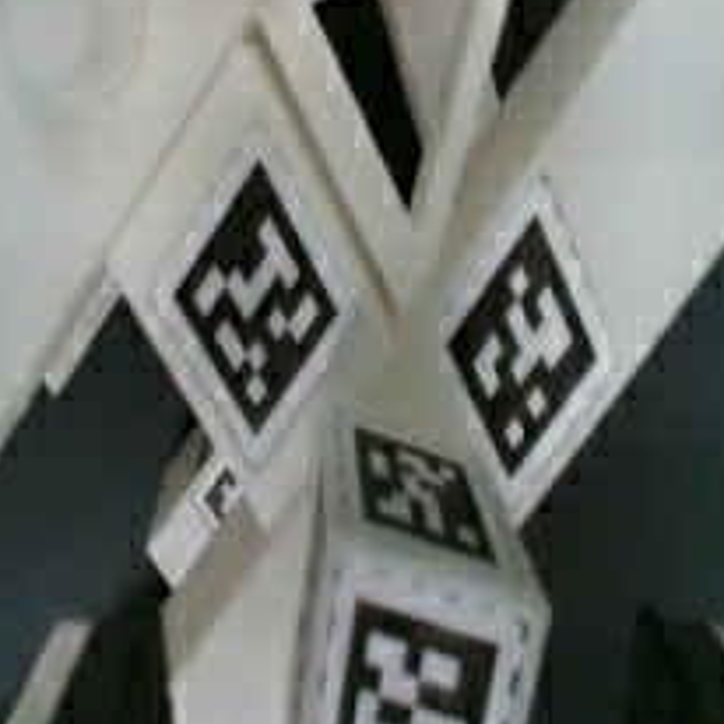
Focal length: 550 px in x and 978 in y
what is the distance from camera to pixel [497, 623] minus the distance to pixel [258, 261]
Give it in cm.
-2.4 cm
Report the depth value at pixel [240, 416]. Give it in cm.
10.2 cm
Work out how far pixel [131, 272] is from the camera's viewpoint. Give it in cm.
9.6 cm
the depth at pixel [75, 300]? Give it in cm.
9.7 cm
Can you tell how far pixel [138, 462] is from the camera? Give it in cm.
20.7 cm
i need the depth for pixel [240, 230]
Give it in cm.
9.6 cm
